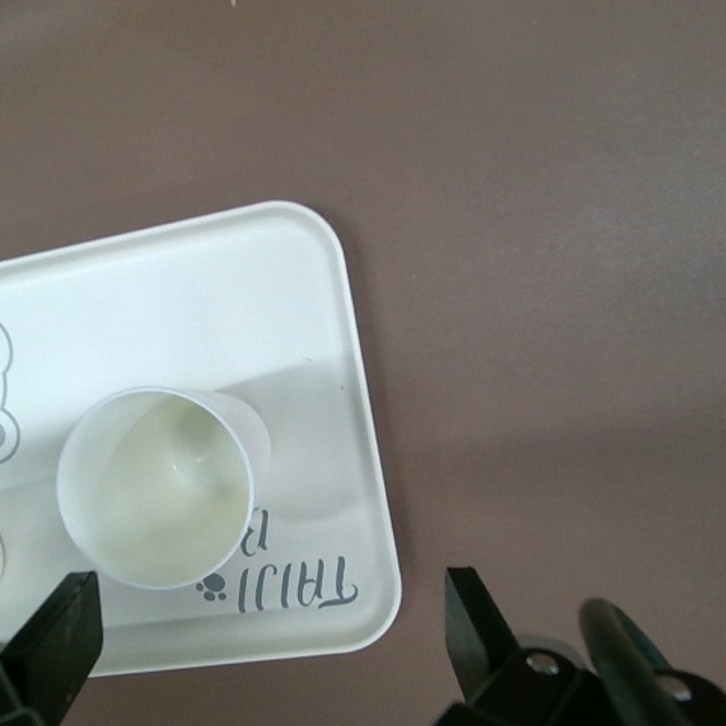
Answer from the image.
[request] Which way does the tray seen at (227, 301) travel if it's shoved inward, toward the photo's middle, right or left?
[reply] Right
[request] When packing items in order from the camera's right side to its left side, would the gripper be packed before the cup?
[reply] Yes
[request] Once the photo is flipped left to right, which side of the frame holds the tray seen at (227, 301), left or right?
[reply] Right
